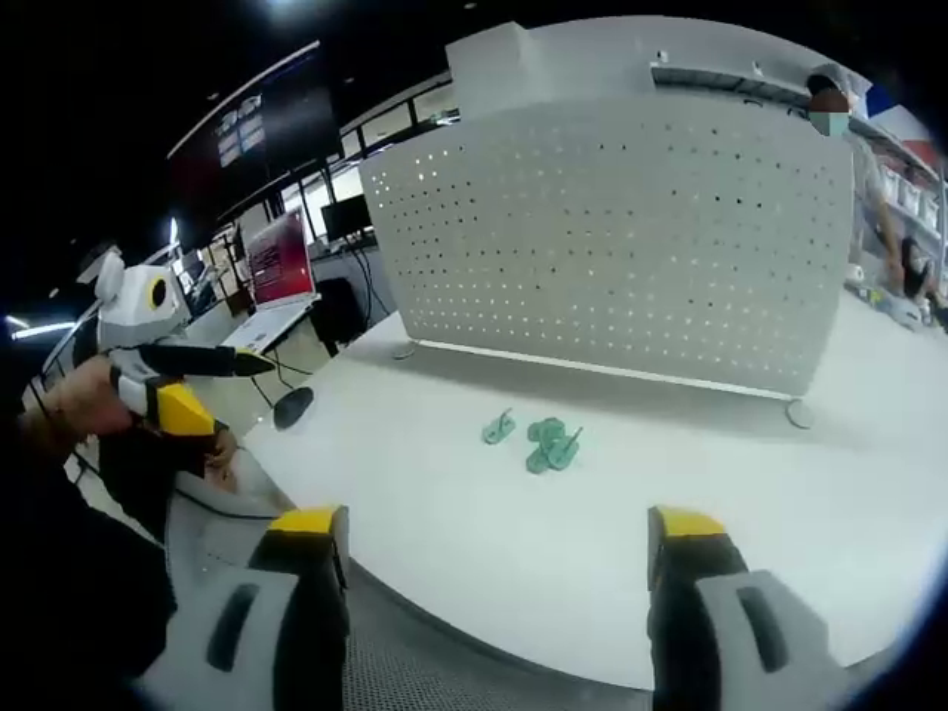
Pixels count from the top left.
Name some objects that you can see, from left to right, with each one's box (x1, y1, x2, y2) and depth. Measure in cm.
1. black chair: [310, 278, 366, 357], 253.7 cm
2. black computer monitor: [321, 196, 372, 243], 248.3 cm
3. white perforated board: [360, 96, 852, 394], 27.2 cm
4. green leaf-shaped object: [481, 409, 515, 444], 38.3 cm
5. green leaf-shaped object: [526, 447, 550, 474], 33.3 cm
6. green leaf-shaped object: [547, 428, 582, 471], 33.4 cm

